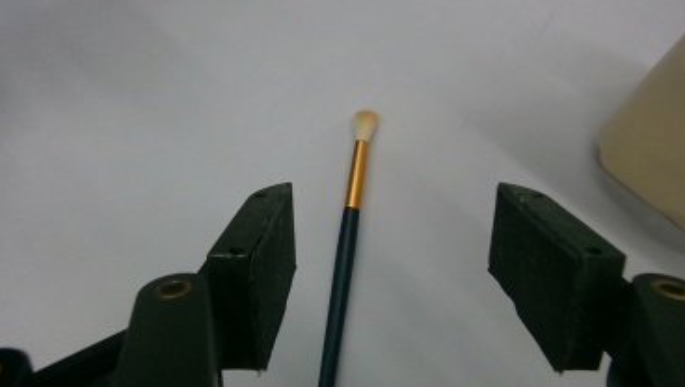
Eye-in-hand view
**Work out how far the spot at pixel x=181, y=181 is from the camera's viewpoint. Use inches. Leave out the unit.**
7.8

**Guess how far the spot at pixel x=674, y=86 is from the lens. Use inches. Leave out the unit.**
5.1

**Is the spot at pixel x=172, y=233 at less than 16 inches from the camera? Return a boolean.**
True

